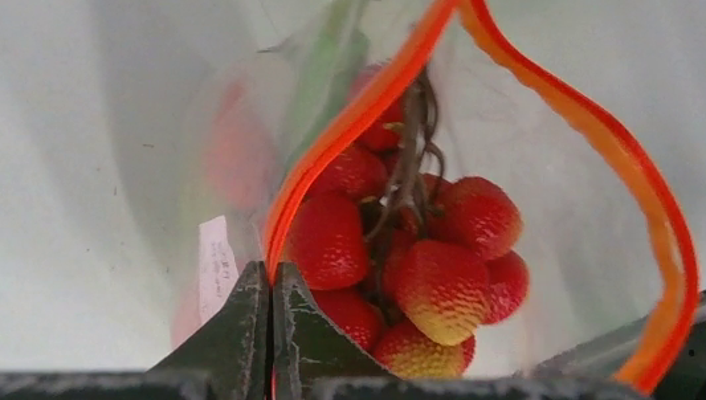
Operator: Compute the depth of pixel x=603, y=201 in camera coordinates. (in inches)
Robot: Maybe 19.8 in.
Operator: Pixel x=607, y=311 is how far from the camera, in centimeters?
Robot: 49.4 cm from the camera.
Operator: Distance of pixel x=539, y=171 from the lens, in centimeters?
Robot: About 48.3 cm from the camera.
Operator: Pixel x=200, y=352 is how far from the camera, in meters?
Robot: Close to 0.086 m.
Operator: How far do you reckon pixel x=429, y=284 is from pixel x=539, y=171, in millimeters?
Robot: Close to 320 mm.
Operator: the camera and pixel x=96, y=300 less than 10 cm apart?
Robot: No
